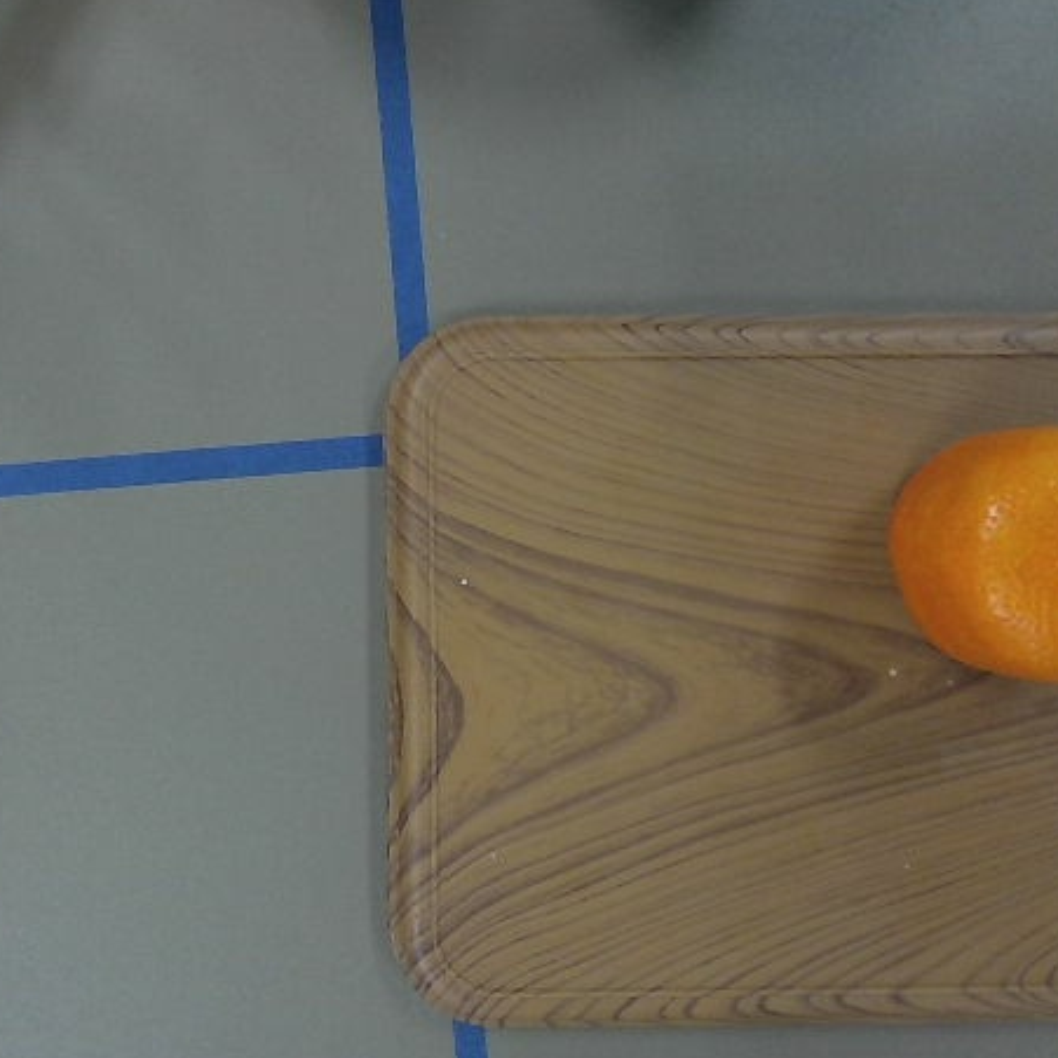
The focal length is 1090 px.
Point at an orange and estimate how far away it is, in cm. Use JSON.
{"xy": [1016, 550], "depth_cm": 28.5}
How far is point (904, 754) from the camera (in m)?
0.334
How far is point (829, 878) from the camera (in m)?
0.334
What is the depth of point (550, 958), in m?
0.335
